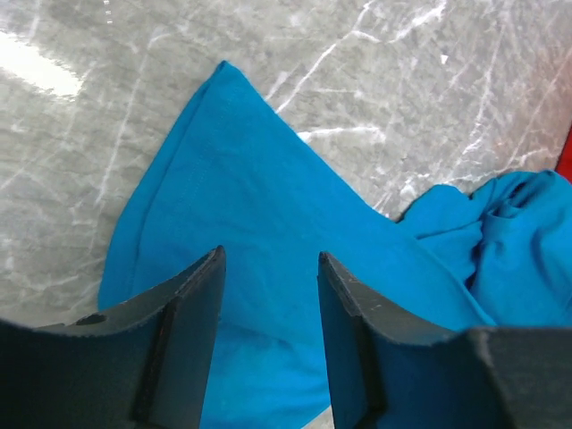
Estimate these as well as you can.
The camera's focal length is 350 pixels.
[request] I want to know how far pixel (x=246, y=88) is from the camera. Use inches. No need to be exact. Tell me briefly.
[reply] Pixel (x=246, y=88) lies at roughly 8 inches from the camera.
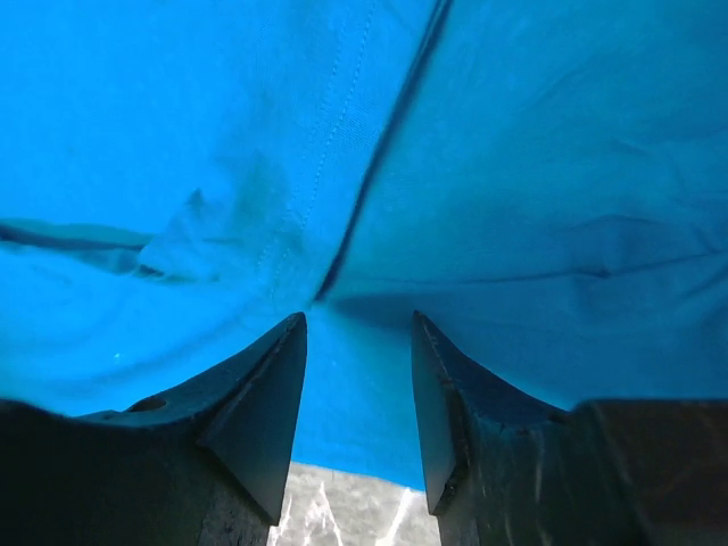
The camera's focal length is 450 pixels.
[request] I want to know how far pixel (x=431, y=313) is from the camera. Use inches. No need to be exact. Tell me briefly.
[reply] Pixel (x=431, y=313) lies at roughly 6 inches from the camera.
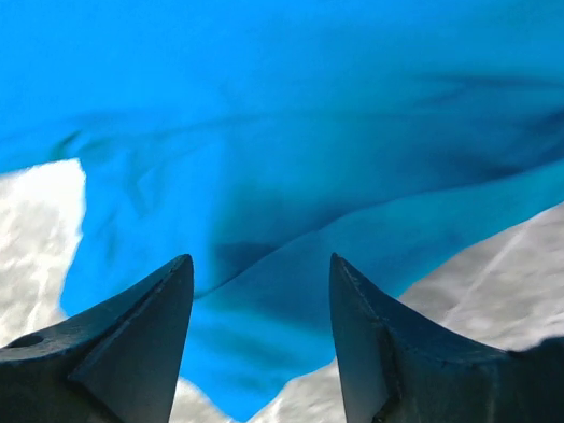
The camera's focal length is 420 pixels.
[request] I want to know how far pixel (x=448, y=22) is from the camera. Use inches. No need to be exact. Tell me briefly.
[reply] Pixel (x=448, y=22) lies at roughly 6 inches from the camera.
